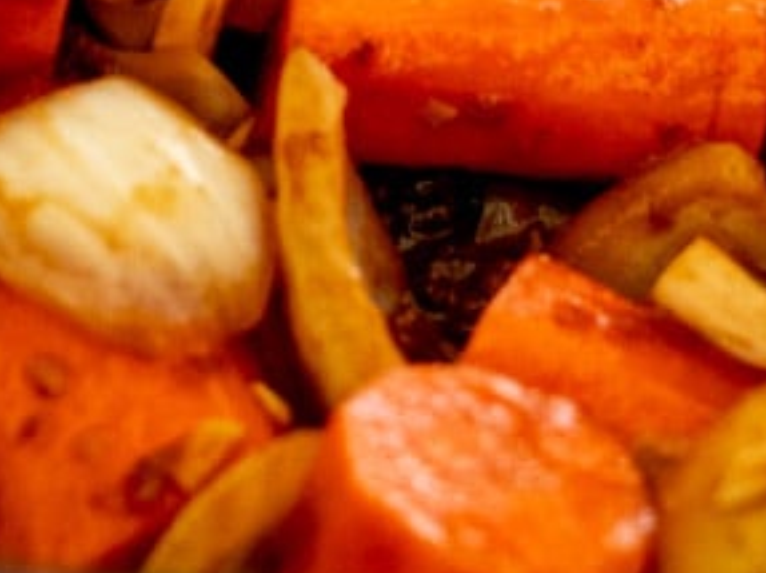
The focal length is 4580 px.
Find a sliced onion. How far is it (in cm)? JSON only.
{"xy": [326, 235], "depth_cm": 42.2}
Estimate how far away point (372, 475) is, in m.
0.385
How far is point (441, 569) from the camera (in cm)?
38.0
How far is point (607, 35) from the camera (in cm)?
44.5
